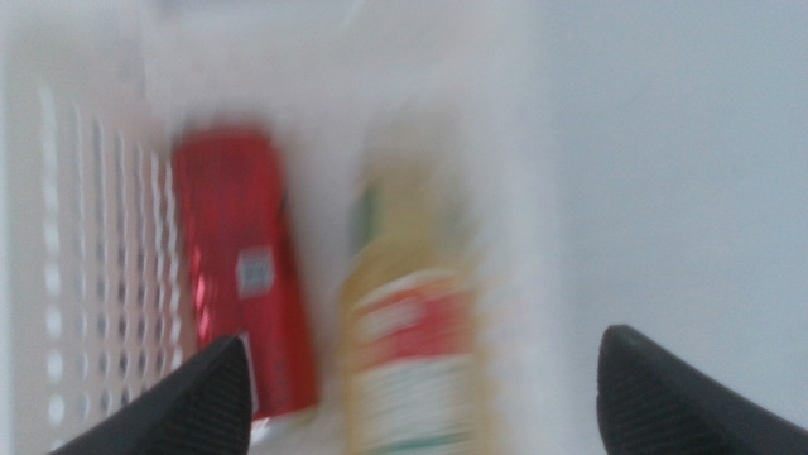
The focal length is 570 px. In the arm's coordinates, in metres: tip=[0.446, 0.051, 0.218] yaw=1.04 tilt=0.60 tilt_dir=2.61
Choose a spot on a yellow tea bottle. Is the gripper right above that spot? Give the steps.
Yellow tea bottle: at (410, 341)
Spot straight below the gripper: (422, 360)
Error right in the image ≈ -0.005 m
Error up in the image ≈ 0.008 m
Image right, in the arm's axes = (cos(yaw), sin(yaw)) = (cos(1.04), sin(1.04)) = (0.506, 0.862)
Image up, in the arm's axes = (-sin(yaw), cos(yaw)) = (-0.862, 0.506)
Move = error right × image right + error up × image up = -0.005 × (0.506, 0.862) + 0.008 × (-0.862, 0.506) = (-0.009, 0.000) m
Goal = tip + move = (0.446, 0.051) + (-0.009, 0.000) = (0.437, 0.051) m
Length of the move = √((-0.009)² + 0.000²) = 0.009 m
Lined up (within 0.02 m)? 0.009 < 0.02, so yes
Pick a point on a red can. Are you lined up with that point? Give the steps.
Red can: at (246, 297)
Spot straight below the gripper: (422, 360)
Error right in the image ≈ -0.082 m
Error up in the image ≈ 0.033 m
Image right, in the arm's axes = (cos(yaw), sin(yaw)) = (cos(1.04), sin(1.04)) = (0.506, 0.862)
Image up, in the arm's axes = (-sin(yaw), cos(yaw)) = (-0.862, 0.506)
Move = error right × image right + error up × image up = -0.082 × (0.506, 0.862) + 0.033 × (-0.862, 0.506) = (-0.070, -0.054) m
Goal = tip + move = (0.446, 0.051) + (-0.070, -0.054) = (0.376, -0.003) m
Length of the move = √((-0.070)² + (-0.054)²) = 0.088 m
Lined up (within 0.02 m)? 0.088 ≥ 0.02, so no
